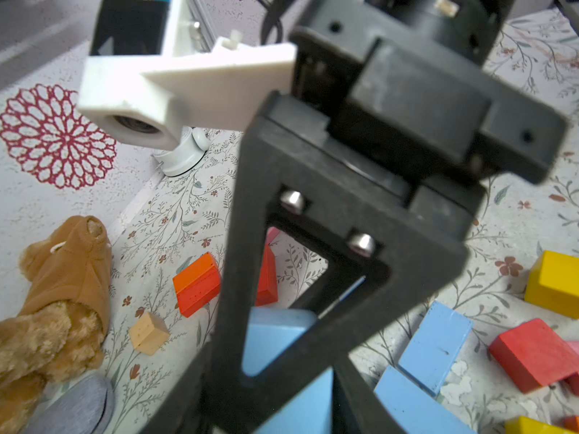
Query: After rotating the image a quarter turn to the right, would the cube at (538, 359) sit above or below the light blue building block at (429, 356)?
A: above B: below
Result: B
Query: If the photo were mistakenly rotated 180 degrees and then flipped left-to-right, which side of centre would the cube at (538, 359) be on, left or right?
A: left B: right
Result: B
